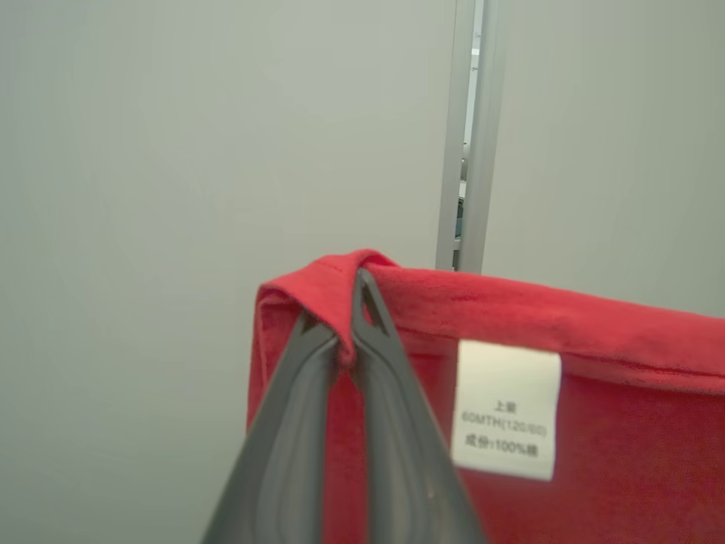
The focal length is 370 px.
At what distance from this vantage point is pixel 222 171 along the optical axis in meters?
0.511

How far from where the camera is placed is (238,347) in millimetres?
570

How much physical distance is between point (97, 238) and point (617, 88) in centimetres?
81.1

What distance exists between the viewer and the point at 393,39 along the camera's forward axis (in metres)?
0.514

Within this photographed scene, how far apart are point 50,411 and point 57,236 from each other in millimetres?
284

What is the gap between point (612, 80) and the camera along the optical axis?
568mm

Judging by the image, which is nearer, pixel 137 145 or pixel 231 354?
pixel 137 145

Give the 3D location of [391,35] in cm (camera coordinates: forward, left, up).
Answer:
(51.3, -4.2, 33.7)

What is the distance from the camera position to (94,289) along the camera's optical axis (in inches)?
19.97

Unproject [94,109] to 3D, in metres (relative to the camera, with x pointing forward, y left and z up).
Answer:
(0.454, 0.362, 0.220)

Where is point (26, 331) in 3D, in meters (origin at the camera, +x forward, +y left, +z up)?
(0.499, 0.502, -0.090)

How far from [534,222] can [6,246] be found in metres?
0.791

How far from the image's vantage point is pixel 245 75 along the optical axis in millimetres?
488

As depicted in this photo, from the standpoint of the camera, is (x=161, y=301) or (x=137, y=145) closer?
(x=137, y=145)

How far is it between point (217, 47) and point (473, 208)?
439 mm

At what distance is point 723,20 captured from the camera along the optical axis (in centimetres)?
57.5

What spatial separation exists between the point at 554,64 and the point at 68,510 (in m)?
1.065

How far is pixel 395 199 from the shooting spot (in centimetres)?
56.8

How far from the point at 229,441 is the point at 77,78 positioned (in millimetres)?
587

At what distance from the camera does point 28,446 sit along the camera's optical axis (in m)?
0.539
